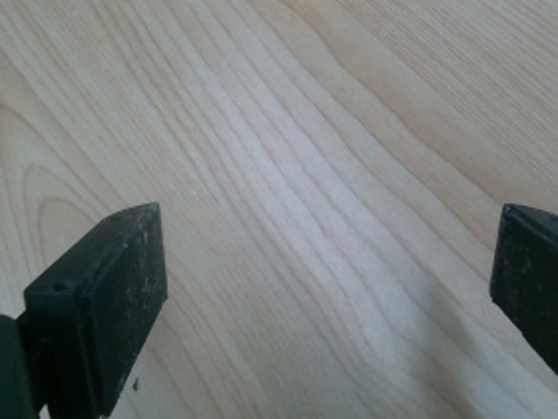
1. What distance separates the surface at (347, 204) from the surface at (152, 134)?
0.071 m
2. Is the surface at (385, 84) out past 0.1 m from the camera? (yes/no)
yes
3. Depth of the surface at (347, 204) from the viewer?
0.135 m
4. What's the depth of the surface at (437, 210) in this frame?
0.133 m
5. Along the viewing direction, how far away is the surface at (56, 138)?
0.151 m
6. how about the surface at (293, 172), is it farther than 0.057 m from the camera
(yes/no)
yes
